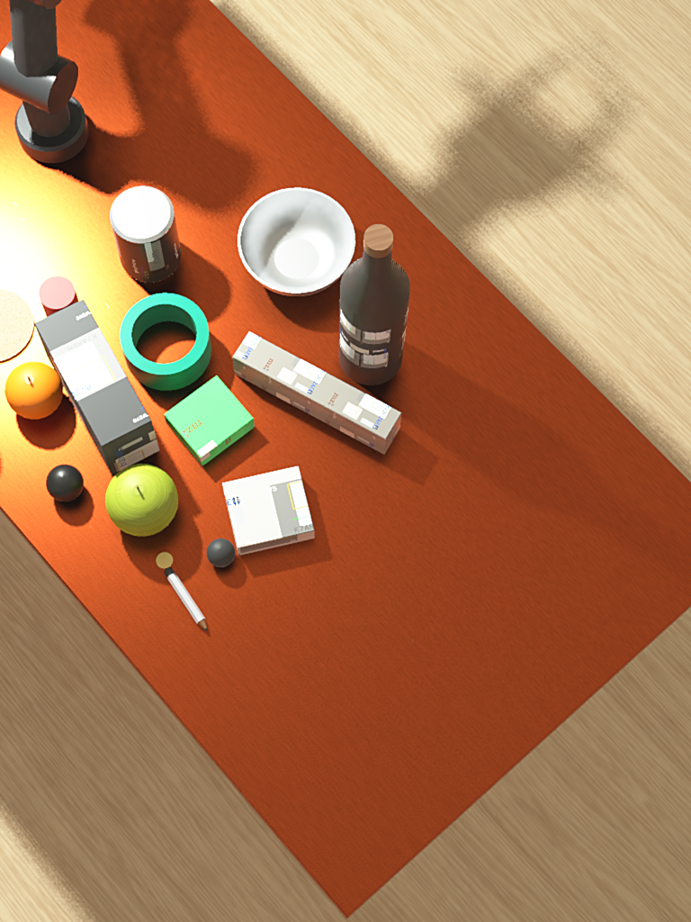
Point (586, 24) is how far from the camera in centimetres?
304
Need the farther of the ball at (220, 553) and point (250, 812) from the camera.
point (250, 812)
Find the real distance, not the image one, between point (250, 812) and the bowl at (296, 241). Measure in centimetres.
98
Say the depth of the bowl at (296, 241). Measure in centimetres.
200
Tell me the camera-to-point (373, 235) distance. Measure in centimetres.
167
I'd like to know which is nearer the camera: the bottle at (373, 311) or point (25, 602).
bottle at (373, 311)
